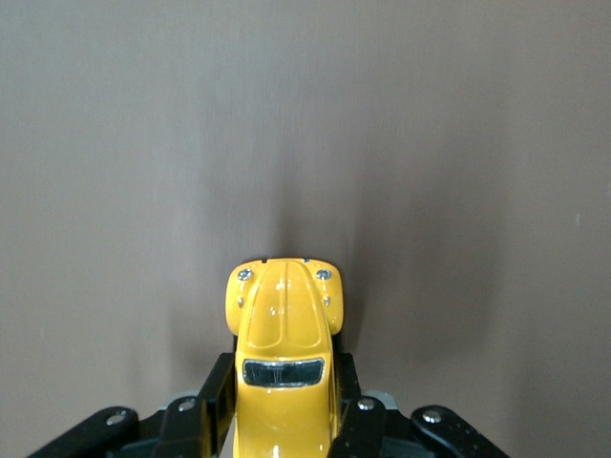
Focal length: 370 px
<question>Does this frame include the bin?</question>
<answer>no</answer>
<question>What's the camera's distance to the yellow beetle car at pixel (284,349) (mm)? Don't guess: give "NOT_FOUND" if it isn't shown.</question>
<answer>approx. 133 millimetres</answer>
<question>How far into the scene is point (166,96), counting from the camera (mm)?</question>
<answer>approx. 153 millimetres</answer>
